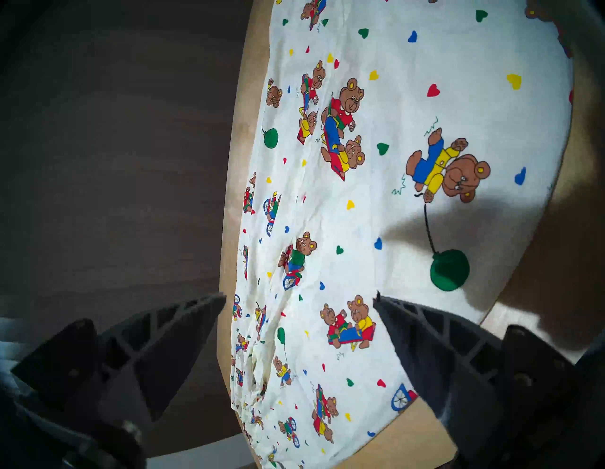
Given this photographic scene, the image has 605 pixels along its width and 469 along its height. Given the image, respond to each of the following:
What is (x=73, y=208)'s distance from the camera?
0.797m

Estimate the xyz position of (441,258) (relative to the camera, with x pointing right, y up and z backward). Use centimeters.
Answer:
(9.1, -1.7, -14.0)

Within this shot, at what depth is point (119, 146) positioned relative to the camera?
787 millimetres

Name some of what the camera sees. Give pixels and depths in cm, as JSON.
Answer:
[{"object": "green balloon", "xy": [449, 269], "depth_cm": 13.6}]

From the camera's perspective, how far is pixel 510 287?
107 mm

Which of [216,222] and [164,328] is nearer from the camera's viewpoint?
[164,328]

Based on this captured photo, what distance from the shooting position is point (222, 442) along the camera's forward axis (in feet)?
4.884

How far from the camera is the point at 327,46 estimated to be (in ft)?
0.681

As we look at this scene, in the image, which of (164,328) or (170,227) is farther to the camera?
(170,227)

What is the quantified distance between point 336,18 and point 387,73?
9.3 centimetres

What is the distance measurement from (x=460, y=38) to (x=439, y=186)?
96 mm

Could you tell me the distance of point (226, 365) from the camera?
0.730 meters

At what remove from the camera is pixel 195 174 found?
0.992m

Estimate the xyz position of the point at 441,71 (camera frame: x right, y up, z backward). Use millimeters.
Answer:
(91, 103, -126)

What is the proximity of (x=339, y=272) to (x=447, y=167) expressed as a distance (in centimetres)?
13.0

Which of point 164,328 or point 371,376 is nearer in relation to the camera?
point 164,328

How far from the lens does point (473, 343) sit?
0.062 m

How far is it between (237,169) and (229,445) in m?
2.040
